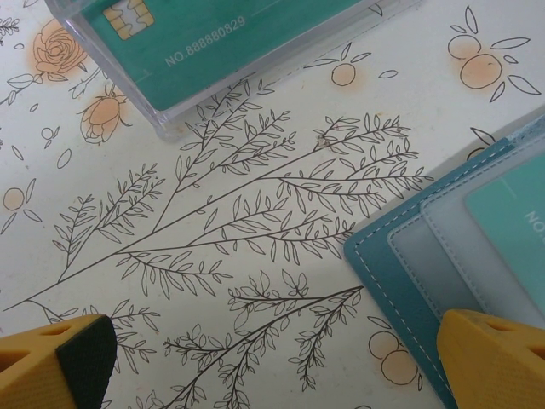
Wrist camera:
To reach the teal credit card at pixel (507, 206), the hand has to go right.
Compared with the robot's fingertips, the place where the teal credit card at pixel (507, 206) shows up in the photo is higher.
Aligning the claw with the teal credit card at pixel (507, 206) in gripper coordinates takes 65 mm right and 31 mm up.
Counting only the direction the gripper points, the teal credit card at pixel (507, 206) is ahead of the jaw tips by 15 mm.
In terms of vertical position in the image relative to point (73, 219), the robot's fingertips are further down.
